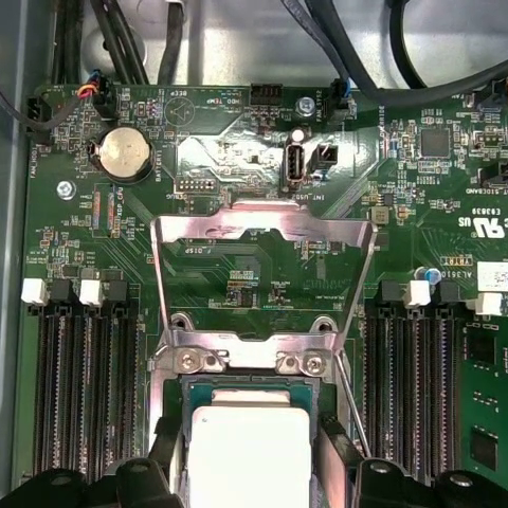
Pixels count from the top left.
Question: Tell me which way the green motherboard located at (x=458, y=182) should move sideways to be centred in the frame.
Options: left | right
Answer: left

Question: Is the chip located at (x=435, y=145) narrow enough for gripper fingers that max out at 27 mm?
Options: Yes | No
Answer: Yes

